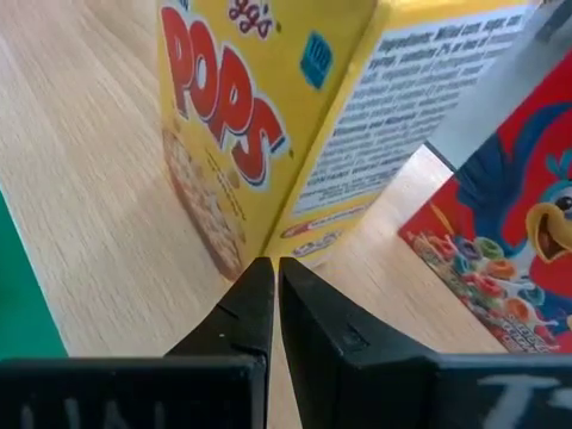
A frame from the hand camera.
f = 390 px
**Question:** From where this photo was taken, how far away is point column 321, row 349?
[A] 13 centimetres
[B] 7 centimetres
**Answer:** [B]

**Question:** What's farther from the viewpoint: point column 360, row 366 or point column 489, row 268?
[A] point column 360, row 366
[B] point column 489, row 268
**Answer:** [B]

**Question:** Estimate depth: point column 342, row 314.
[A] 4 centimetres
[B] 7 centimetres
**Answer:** [B]

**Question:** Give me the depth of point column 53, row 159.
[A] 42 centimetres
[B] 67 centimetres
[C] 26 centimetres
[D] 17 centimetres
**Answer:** [D]

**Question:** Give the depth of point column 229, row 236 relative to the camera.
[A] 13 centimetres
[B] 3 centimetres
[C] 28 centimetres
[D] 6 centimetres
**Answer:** [A]

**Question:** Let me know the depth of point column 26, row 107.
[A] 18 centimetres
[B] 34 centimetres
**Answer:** [A]

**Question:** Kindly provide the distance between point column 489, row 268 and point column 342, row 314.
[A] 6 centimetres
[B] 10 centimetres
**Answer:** [B]

